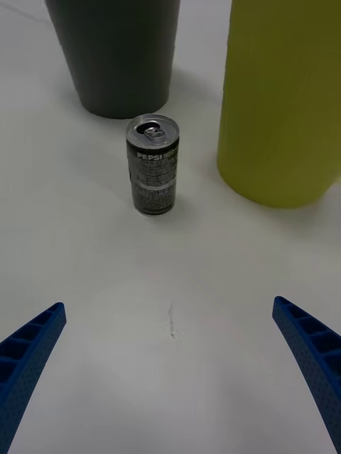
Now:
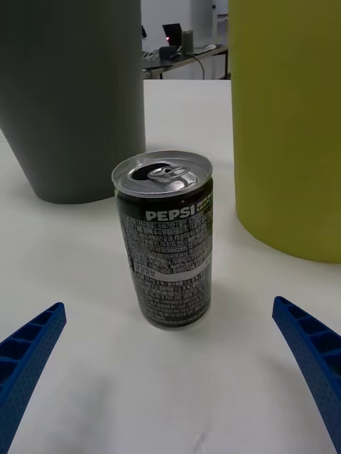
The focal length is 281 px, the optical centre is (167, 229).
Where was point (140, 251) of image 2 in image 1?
[134, 170]
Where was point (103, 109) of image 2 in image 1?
[138, 52]
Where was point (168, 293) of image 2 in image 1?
[145, 195]
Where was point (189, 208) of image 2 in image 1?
[158, 156]
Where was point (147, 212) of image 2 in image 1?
[138, 153]
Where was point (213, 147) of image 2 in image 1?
hidden
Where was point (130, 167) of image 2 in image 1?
[136, 123]
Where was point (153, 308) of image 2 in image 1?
[138, 201]
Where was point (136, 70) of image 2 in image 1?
[170, 19]
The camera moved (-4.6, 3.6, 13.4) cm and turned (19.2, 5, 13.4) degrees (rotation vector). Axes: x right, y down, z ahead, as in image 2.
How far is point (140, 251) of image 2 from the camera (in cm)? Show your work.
Match in image 1: (134, 170)
Lens distortion: small
Without the rotation = (134, 170) rotated by (-19.2, -5, -13.4) degrees = (107, 276)
Disparity in x = 107 − 140 = -33 px
Pixels from centre = 107 − 167 = -60 px
Depth = (focal length × move right − pixels from centre × move ahead) / disparity = (281 × (-4.6) − (-60) × 13.4) / (-33) = (-1292.6 − (-804)) / (-33) = -488.6 / (-33) = 14.8 cm
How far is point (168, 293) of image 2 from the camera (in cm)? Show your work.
Match in image 1: (145, 195)
Lens distortion: small
Without the rotation = (145, 195) rotated by (-19.2, -5, -13.4) degrees = (123, 299)
Disparity in x = 123 − 168 = -45 px
Pixels from centre = 123 − 167 = -44 px
Depth = (focal length × move right − pixels from centre × move ahead) / disparity = (281 × (-4.6) − (-44) × 13.4) / (-45) = (-1292.6 − (-589.6)) / (-45) = -703 / (-45) = 15.6 cm
